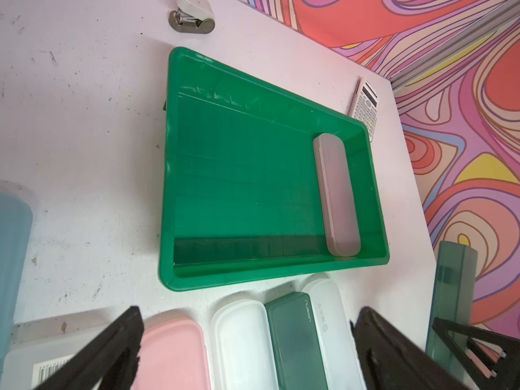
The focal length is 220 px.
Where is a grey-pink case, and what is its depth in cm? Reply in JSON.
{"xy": [336, 195], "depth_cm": 39.7}
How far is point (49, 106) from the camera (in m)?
0.229
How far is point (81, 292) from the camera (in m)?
0.211
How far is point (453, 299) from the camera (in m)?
0.293
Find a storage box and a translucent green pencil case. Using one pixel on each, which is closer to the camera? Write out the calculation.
Storage box: pixel (273, 273), depth ≈ 25.3 cm
Translucent green pencil case: pixel (450, 290), depth ≈ 29.6 cm
Compare the depths: 25.3 < 29.6
Answer: storage box
